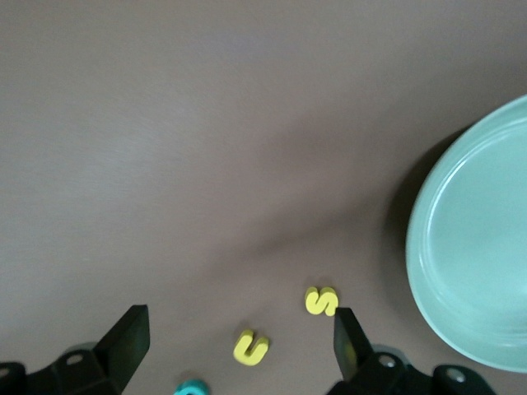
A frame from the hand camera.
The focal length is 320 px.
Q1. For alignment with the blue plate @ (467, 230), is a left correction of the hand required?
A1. No

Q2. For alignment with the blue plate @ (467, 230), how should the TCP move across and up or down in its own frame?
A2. Right by 0.156m and up by 0.030m

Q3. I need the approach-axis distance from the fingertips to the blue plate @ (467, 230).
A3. ~0.065m

